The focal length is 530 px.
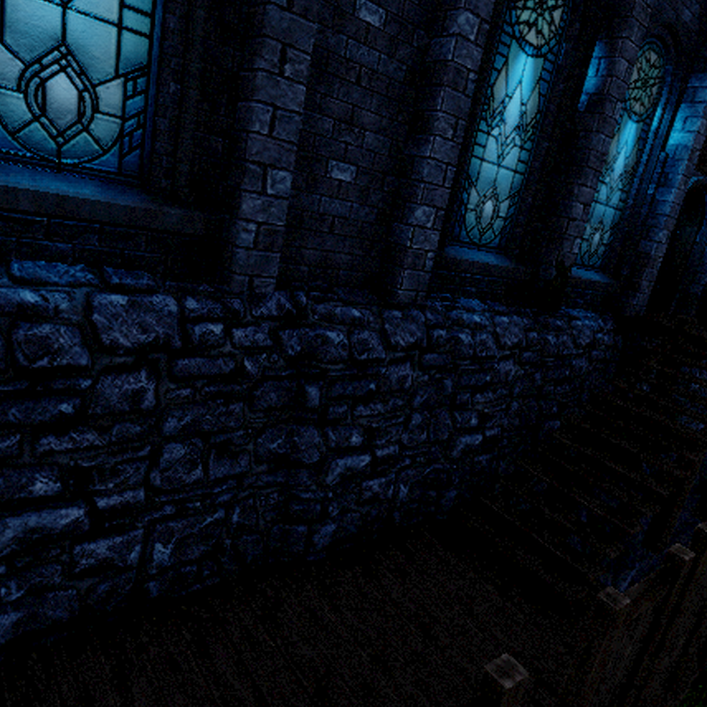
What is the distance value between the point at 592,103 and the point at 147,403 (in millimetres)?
6978

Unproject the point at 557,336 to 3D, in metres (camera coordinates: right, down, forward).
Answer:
(3.30, -0.28, 8.22)

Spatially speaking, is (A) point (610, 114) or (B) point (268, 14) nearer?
(B) point (268, 14)

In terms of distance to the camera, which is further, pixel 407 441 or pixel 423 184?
pixel 407 441

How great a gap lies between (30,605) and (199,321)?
259cm

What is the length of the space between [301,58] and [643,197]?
724cm

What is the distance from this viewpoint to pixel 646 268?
945cm

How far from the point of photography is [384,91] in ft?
18.4

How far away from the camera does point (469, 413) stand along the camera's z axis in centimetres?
718

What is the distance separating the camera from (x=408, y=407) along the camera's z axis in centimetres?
651

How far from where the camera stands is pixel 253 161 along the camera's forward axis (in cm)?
465

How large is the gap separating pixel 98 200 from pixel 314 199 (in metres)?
2.04

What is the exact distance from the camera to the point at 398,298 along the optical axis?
6.14 m

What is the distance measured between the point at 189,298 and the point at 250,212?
36.6 inches

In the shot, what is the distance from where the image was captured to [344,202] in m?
5.79

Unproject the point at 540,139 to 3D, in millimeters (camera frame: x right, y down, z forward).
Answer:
(2651, -3010, 7232)

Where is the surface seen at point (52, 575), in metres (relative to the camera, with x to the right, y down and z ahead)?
(-2.38, 1.77, 4.46)

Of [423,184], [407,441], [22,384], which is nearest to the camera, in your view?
[22,384]

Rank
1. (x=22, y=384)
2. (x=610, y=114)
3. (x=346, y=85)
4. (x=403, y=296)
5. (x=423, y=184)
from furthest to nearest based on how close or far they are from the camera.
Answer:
(x=610, y=114), (x=403, y=296), (x=423, y=184), (x=346, y=85), (x=22, y=384)

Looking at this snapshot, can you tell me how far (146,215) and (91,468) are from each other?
6.92 feet

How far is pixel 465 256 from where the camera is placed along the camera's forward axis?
22.7 feet

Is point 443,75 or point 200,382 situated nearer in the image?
point 200,382

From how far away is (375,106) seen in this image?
221 inches
